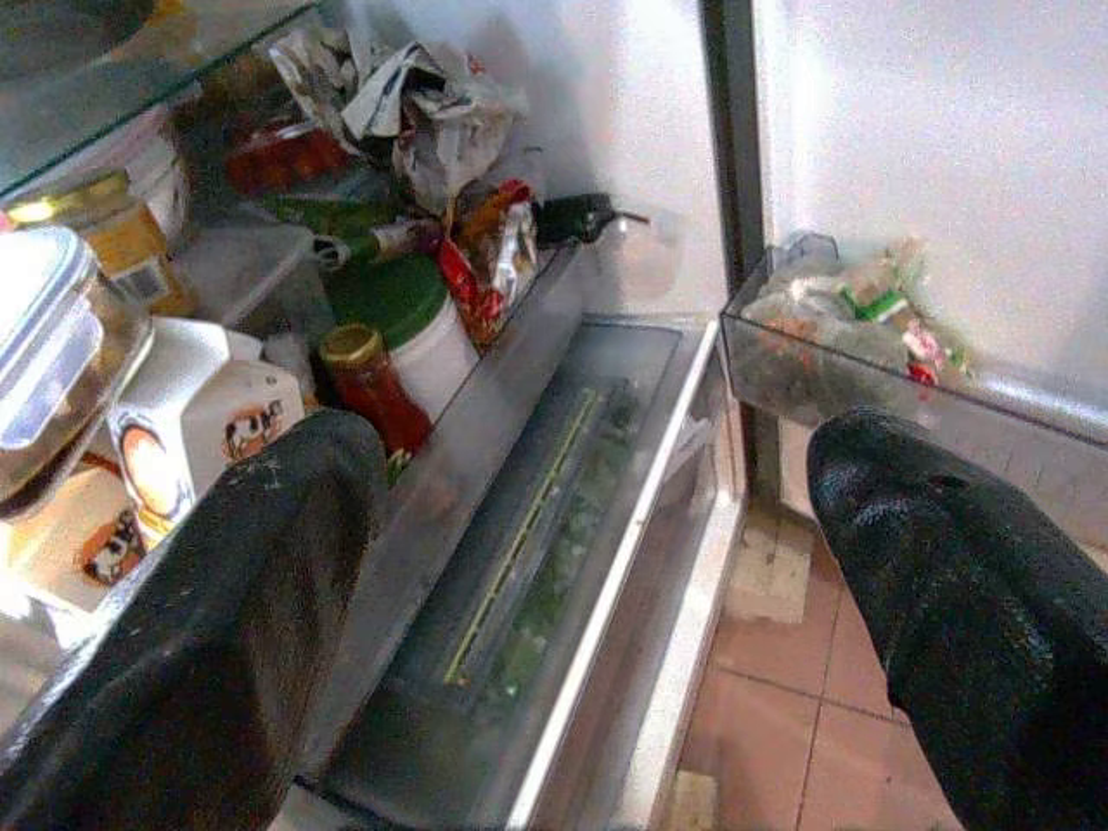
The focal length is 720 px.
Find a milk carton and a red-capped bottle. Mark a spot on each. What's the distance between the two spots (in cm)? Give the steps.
Milk carton: pixel (182, 425), depth ≈ 34.4 cm
Red-capped bottle: pixel (369, 390), depth ≈ 48.1 cm
Gap in the image plane ≈ 5.9 cm
Depth gap = 48.1 - 34.4 = 13.7 cm
Total distance = √(gap in the image plane² + depth gap²) = √(5.9² + 13.7²) = 14.9 cm
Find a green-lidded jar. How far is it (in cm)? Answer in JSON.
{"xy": [407, 329], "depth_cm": 51.1}
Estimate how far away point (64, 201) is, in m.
0.388
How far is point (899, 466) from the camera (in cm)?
8.4
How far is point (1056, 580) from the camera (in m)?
0.062
